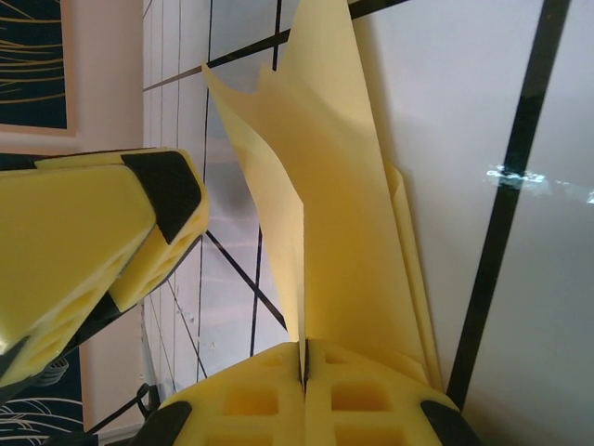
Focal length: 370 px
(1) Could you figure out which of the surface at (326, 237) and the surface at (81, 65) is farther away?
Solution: the surface at (81, 65)
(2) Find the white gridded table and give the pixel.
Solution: (436, 111)
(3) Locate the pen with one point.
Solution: I don't see a pen.
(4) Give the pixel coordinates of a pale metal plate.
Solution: I can't find the pale metal plate in this picture.
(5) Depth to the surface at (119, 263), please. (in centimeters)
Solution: about 8.2 cm
